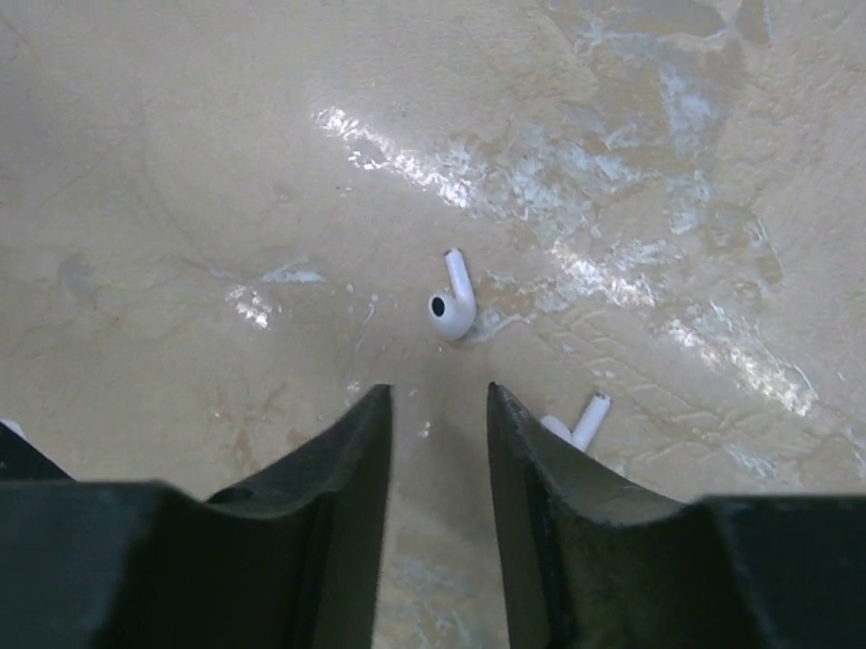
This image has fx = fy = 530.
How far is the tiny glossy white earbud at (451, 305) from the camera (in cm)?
18.4
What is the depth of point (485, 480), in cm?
18.7
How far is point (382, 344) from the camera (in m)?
0.19
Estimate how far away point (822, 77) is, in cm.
17.0
